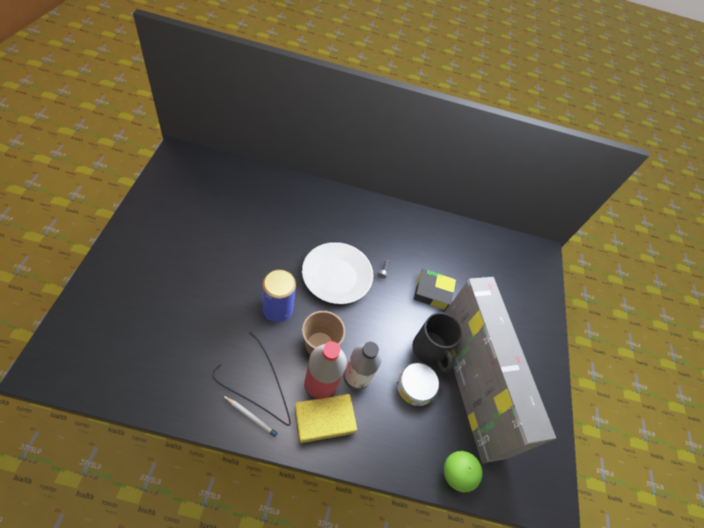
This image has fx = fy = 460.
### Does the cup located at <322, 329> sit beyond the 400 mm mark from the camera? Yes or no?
yes

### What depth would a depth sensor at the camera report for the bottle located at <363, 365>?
From where the picture was taken, the bottle located at <363, 365> is about 860 mm away.

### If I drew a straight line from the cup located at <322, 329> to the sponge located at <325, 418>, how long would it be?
The distance separating the cup located at <322, 329> and the sponge located at <325, 418> is roughly 194 mm.

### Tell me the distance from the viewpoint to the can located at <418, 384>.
The picture puts the can located at <418, 384> at a depth of 946 mm.

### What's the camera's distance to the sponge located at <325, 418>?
The distance from the camera to the sponge located at <325, 418> is 881 mm.

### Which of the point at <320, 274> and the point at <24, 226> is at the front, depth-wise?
Looking at the point at <320, 274> and the point at <24, 226>, what sits nearer the lens is the point at <320, 274>.

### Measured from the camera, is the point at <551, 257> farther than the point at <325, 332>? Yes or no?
yes

